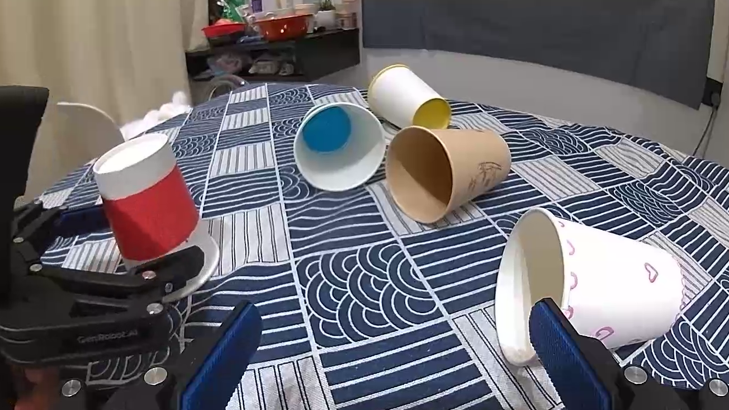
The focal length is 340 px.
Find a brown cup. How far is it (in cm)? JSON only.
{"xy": [436, 170], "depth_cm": 28.8}
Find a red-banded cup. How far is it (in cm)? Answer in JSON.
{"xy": [147, 203], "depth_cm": 15.7}
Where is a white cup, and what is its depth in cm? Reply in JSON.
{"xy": [616, 289], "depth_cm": 11.8}
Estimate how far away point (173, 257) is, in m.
0.159
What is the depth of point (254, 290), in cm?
19.6
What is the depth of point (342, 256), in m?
0.224
